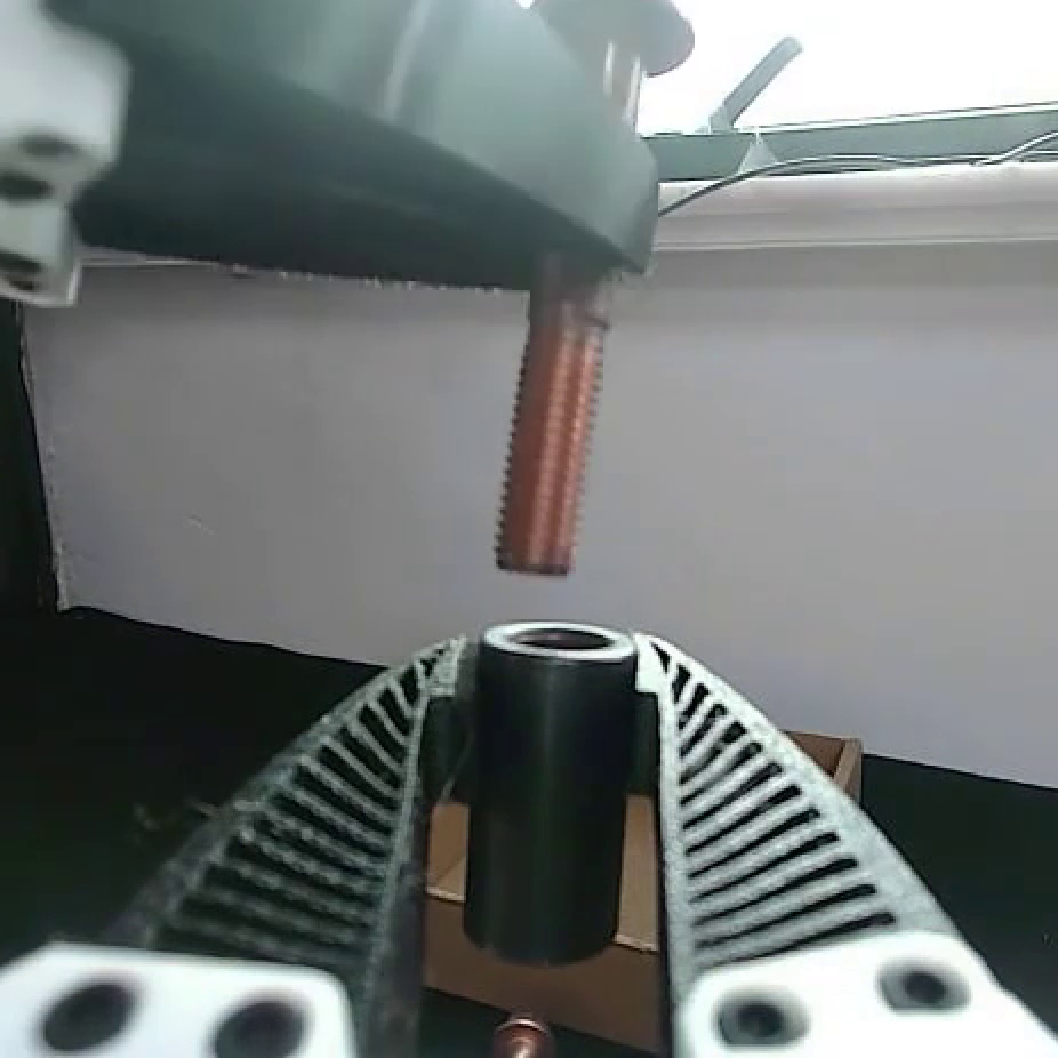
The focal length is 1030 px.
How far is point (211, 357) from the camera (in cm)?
66.8
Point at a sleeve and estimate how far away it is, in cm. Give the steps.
Location: (549, 796)
Opposite edges: (523, 963), (565, 623)
Apparent span = sqrt((565 - 523)^2 + (963 - 623)^2) = 343 px
Physical span ≈ 4.0 cm
Depth = focal length * physical span / apparent span = 1030 * 4.0 / 343 = 12.0 cm
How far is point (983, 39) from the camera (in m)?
0.633
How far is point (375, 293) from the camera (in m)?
0.601
